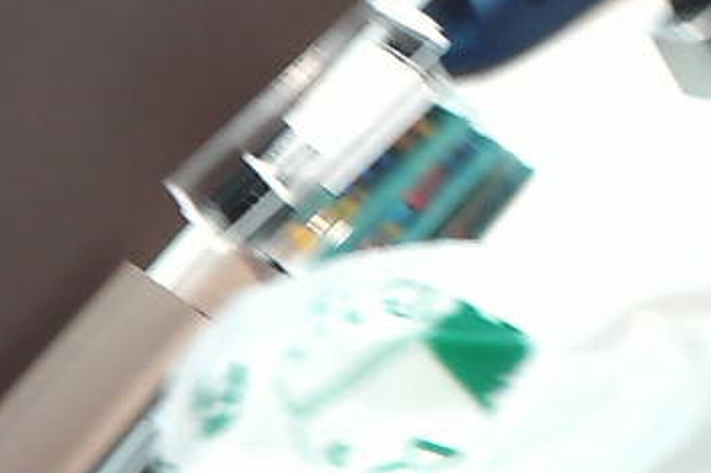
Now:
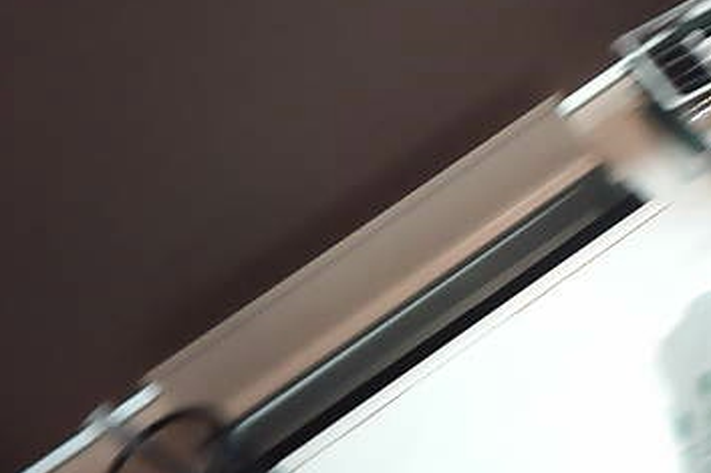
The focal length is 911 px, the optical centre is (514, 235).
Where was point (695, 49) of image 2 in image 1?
[251, 172]
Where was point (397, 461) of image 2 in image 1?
out of view
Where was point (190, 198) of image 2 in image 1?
out of view
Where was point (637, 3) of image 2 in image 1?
[213, 128]
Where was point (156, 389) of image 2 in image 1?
out of view
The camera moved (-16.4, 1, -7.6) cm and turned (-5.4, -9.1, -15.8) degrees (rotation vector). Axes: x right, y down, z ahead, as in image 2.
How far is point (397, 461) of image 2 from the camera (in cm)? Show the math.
In image 1: out of view, so can't triangulate
Depth: about 57.7 cm
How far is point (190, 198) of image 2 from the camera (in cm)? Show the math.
In image 1: out of view, so can't triangulate
Depth: about 63.0 cm
